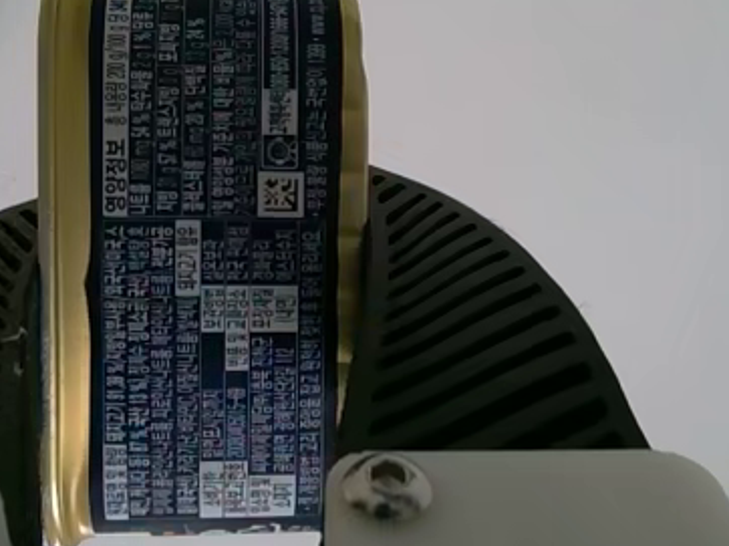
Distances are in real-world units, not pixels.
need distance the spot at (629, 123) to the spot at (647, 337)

Around 214 mm.

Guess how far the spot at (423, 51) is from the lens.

608 mm, roughly.

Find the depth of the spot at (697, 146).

The camera is 598 mm from the spot at (697, 146).

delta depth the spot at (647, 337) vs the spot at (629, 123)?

By about 125 mm.

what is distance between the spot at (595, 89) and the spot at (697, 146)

Approximately 84 mm.

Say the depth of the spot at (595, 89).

Estimated at 597 mm.

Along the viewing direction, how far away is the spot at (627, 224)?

Approximately 661 mm.

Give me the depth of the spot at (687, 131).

Around 593 mm.

